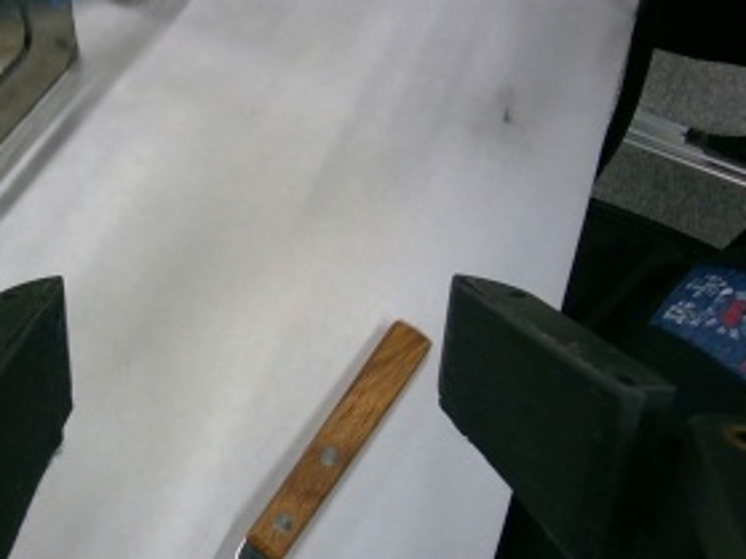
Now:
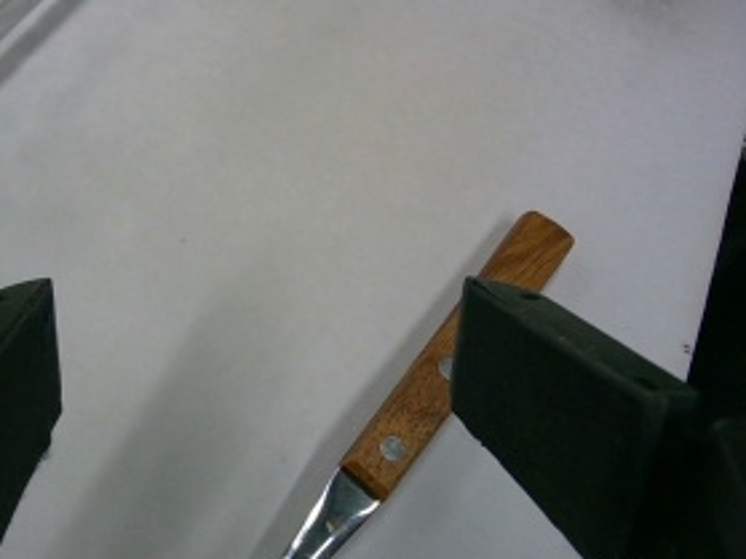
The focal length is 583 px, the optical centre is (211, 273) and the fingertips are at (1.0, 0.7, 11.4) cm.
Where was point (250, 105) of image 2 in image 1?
[178, 244]
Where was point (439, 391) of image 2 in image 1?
[321, 475]
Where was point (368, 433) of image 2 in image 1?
[267, 510]
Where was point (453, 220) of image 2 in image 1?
[340, 330]
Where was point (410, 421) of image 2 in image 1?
[297, 500]
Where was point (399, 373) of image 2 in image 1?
[296, 459]
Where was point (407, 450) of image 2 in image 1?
[295, 524]
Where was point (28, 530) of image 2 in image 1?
out of view
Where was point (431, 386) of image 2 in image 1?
[314, 472]
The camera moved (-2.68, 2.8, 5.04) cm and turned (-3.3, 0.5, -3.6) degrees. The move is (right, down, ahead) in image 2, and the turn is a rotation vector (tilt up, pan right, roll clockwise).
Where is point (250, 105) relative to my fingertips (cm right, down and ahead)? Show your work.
Match in image 1: (178, 244)
Lens distortion: small
With the camera's turn undone = (178, 244) rotated by (3.3, -0.5, 3.6) degrees = (176, 208)
Shift in y = 208 - 105 = 103 px
Pixels from centre = 208 - 273 = -65 px
Depth = (focal length * move down - pixels from centre * move ahead) / shift = (583 * 2.8 - (-65) * 5.04) / 103 = (1632.4 - (-327.6)) / 103 = 1960 / 103 = 19.0 cm
Right of the camera = (x - centre x) * depth / focal length = (250 - 211) * 19.0 / 583 = 1.3 cm
Down from the camera = (y - centre y) * depth / focal length = (105 - 273) * 19.0 / 583 = -5.5 cm
From the fingertips = (right, down, depth) - fingertips = (1.3, -5.5, 19.0) - (1.0, 0.7, 11.4) = (0.3, -6.2, 7.6) cm
Between the fingers? no
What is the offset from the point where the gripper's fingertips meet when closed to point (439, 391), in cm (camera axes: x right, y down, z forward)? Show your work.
Match in image 1: (321, 475)
Lens distortion: small
With the camera's turn undone = (321, 475) rotated by (3.3, -0.5, 3.6) degrees = (302, 444)
Shift in x = 302 - 439 = -137 px
Pixels from centre = 302 - 211 = 91 px
Depth = (focal length * move right - pixels from centre * move ahead) / shift = (583 * (-2.68) - 91 * 5.04) / (-137) = (-1562.44 - 458.64) / (-137) = -2021.08 / (-137) = 14.8 cm
Right of the camera = (x - centre x) * depth / focal length = (439 - 211) * 14.8 / 583 = 5.8 cm
Down from the camera = (y - centre y) * depth / focal length = (391 - 273) * 14.8 / 583 = 3.0 cm
From the fingertips = (right, down, depth) - fingertips = (5.8, 3.0, 14.8) - (1.0, 0.7, 11.4) = (4.8, 2.3, 3.4) cm
Between the fingers? no
